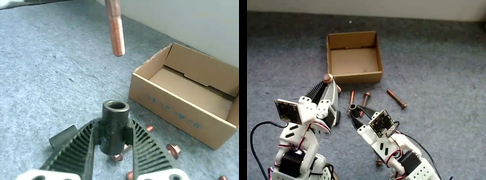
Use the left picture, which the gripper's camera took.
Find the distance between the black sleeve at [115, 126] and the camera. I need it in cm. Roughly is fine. Depth: 11cm.
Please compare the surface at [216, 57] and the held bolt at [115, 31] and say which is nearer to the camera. It's the held bolt at [115, 31].
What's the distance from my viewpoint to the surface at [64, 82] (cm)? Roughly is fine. It's 30cm away.
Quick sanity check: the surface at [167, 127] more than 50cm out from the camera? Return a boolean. False
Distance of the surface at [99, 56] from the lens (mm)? About 378mm.
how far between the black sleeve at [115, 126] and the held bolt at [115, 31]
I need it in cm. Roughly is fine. 6cm
